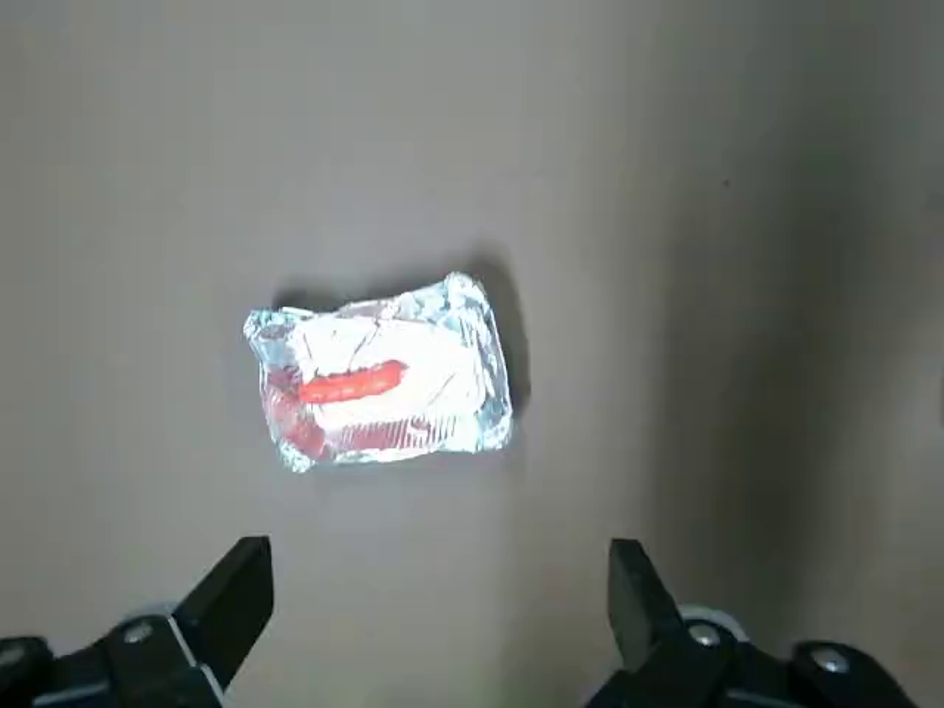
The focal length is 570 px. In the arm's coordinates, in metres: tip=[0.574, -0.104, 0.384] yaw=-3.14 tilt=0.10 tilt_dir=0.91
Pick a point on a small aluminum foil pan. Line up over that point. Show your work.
Small aluminum foil pan: pixel (475, 310)
Spot straight below the gripper: (495, 340)
Gap right in the picture: about -0.018 m
Gap up in the picture: about 0.025 m
Picture right, in the arm's axes = (cos(yaw), sin(yaw)) = (cos(-3.14), sin(-3.14)) = (-1.000, -0.002)
Picture up, in the arm's axes = (-sin(yaw), cos(yaw)) = (0.002, -1.000)
Move = gap right * picture right + gap up * picture up = -0.018 * (-1.000, -0.002) + 0.025 * (0.002, -1.000) = (0.018, -0.025) m
Goal = tip + move = (0.574, -0.104) + (0.018, -0.025) = (0.592, -0.129) m
Distance to move = sqrt(0.018^2 + (-0.025)^2) = 0.031 m
Lined up before moving (within 0.02 m)? 0.031 >= 0.02, so no
